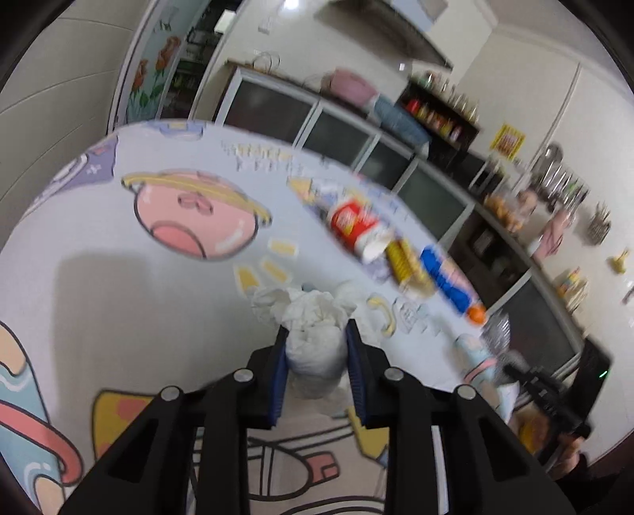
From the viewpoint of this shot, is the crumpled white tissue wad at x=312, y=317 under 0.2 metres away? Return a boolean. true
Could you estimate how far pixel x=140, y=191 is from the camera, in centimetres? approximately 20.3 centimetres
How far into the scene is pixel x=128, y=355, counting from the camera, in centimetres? approximately 11.1 centimetres
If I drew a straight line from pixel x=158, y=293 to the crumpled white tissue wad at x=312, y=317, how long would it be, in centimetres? approximately 12.0 centimetres
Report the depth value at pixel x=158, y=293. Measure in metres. approximately 0.152 metres
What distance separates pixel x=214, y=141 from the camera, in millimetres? approximately 390 millimetres
